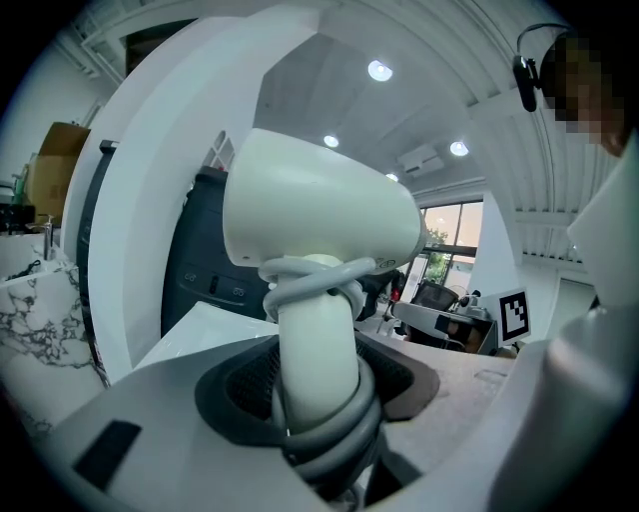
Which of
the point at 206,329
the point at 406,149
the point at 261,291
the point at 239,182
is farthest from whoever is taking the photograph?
the point at 406,149

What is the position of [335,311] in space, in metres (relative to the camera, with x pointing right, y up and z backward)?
(0.008, -0.027, -0.072)

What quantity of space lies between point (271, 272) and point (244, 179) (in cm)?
4.8

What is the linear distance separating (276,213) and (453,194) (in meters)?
6.630

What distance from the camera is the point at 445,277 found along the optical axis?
4.108 meters

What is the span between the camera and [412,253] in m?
0.092

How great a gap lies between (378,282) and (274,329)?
54.55 inches

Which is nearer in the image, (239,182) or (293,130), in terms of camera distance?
(239,182)

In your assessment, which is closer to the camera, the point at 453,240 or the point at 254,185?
the point at 254,185

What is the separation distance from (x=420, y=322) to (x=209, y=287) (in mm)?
764

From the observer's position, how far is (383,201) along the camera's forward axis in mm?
78

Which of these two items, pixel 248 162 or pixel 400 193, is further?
pixel 400 193

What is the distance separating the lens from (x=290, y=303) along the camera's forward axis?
0.073 meters

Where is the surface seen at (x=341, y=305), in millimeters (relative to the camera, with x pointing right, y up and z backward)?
(12, -25, -75)

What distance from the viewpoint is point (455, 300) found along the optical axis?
3.954ft

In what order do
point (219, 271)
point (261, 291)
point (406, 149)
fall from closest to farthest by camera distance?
1. point (219, 271)
2. point (261, 291)
3. point (406, 149)

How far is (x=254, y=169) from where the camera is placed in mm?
60

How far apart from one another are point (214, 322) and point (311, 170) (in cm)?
59.2

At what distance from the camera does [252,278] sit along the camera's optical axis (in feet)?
2.190

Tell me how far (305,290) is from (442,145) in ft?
20.263

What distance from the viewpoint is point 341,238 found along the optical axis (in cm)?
7.7

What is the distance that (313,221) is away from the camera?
7.1 cm

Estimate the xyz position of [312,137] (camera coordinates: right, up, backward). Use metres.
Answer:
(-0.244, 4.283, -4.584)
